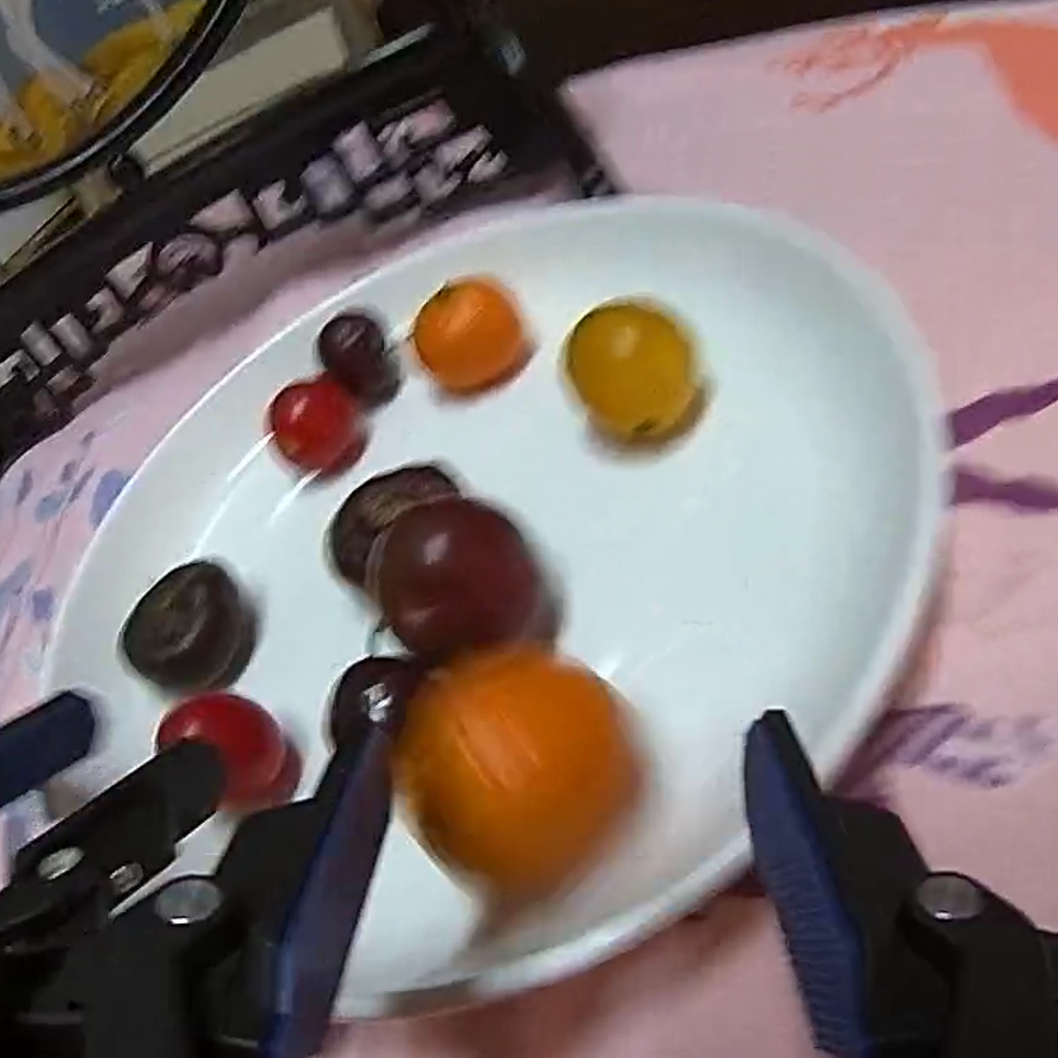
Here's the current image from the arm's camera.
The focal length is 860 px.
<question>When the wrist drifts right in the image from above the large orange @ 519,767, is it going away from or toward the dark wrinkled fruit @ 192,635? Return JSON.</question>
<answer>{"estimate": "away from"}</answer>
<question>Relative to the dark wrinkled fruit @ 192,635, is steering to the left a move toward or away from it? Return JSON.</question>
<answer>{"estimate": "toward"}</answer>
